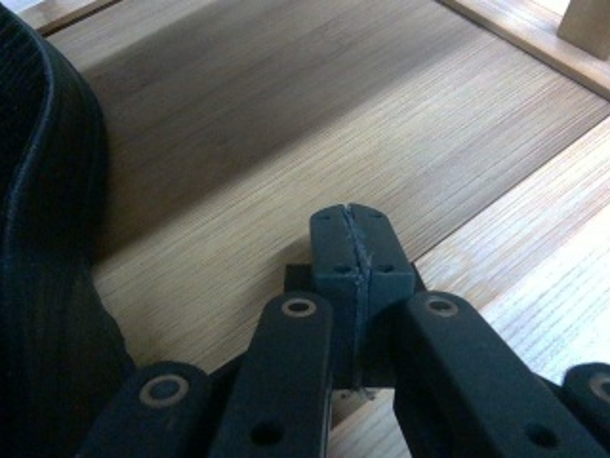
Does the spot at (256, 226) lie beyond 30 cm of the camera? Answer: No.
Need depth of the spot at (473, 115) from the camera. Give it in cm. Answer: Its depth is about 13.8 cm.
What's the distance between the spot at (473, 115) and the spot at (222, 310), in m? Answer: Roughly 0.103 m.
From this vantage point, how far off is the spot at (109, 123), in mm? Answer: 160 mm.
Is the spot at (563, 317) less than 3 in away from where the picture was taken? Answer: No.
